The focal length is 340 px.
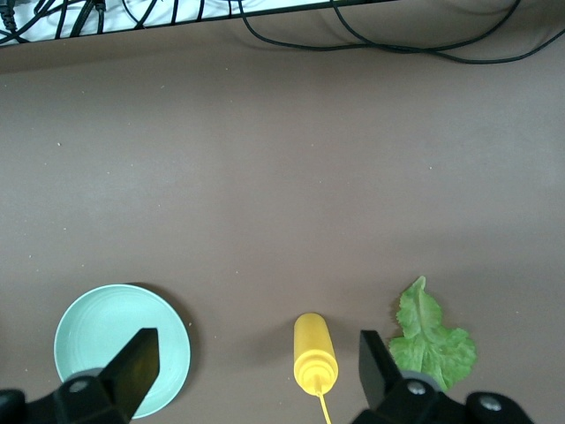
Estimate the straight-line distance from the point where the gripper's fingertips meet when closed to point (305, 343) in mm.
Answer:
253

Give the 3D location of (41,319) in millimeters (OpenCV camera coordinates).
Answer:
(-371, 161, 515)

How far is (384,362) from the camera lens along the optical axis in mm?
119

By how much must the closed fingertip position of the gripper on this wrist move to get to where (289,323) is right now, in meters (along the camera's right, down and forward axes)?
(0.017, 0.103, 0.339)

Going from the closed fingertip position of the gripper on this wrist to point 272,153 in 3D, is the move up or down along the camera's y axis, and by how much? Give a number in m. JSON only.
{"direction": "up", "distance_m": 0.147}

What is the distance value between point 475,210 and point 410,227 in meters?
0.096

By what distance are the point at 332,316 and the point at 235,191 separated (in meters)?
0.232

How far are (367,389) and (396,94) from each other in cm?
44.4

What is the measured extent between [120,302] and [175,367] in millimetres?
125

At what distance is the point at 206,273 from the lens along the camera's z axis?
50.4cm

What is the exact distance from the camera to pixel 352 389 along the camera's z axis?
50.5 centimetres

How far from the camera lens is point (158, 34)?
1.618 ft

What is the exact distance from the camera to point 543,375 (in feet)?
1.622

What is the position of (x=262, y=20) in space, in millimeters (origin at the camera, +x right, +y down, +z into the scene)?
(-32, -277, 487)

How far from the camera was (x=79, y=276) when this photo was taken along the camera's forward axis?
511 millimetres

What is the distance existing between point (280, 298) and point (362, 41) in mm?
388

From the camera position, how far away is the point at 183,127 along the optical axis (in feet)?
1.630

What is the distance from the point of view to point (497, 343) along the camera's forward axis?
0.495m

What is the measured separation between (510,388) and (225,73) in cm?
62.0

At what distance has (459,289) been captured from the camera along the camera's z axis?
1.619 feet

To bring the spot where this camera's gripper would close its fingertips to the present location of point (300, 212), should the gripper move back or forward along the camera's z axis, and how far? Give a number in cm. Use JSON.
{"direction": "forward", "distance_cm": 33.2}

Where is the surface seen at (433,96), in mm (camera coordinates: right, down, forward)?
(211, -166, 483)
